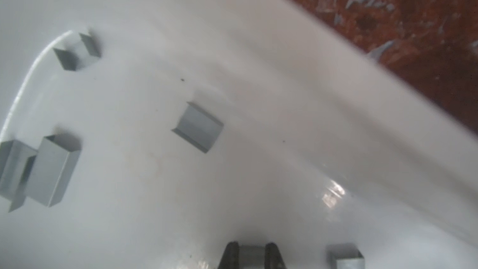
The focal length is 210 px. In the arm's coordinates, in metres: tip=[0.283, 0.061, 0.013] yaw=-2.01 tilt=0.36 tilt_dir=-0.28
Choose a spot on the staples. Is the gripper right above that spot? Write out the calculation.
Staples: pixel (199, 126)
Spot straight below the gripper: (246, 250)
Offset right in the picture ≈ -0.020 m
Offset up in the picture ≈ 0.052 m
Picture right, in the arm's axes = (cos(yaw), sin(yaw)) = (cos(-2.01), sin(-2.01)) = (-0.425, -0.905)
Picture up, in the arm's axes = (-sin(yaw), cos(yaw)) = (0.905, -0.425)
Move = offset right × picture right + offset up × picture up = -0.020 × (-0.425, -0.905) + 0.052 × (0.905, -0.425) = (0.056, -0.004) m
New position = tip + move = (0.283, 0.061) + (0.056, -0.004) = (0.339, 0.057) m
Distance to move = √(0.056² + (-0.004)²) = 0.056 m
Lined up (within 0.02 m)? 0.056 ≥ 0.02, so no
